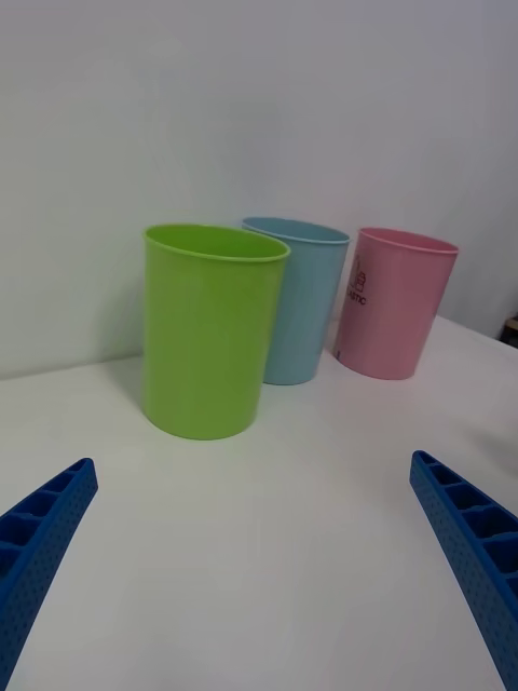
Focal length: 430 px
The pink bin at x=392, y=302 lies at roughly 24 inches from the camera.
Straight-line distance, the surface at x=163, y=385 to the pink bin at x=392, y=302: 14 inches.
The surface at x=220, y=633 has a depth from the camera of 11 inches.
